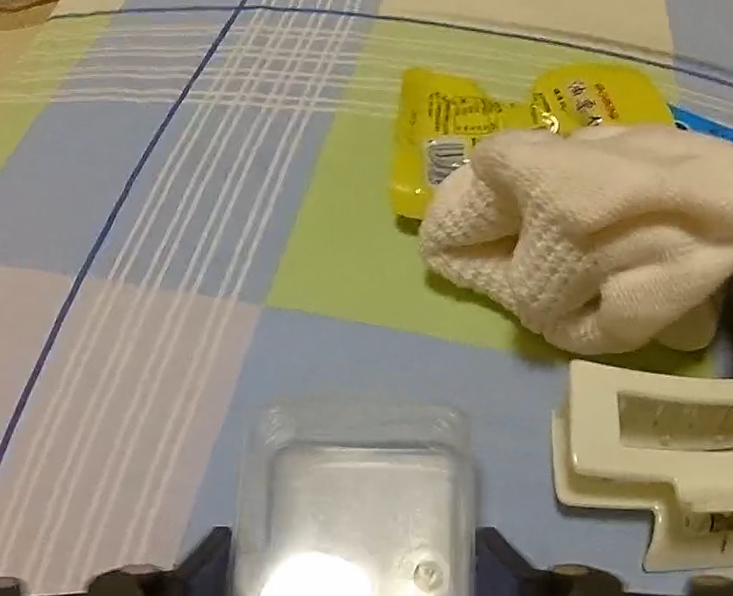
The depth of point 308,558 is 5 inches.
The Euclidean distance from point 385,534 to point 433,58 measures 8 inches.
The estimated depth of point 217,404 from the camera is 8 inches.
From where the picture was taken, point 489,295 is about 8 inches away.
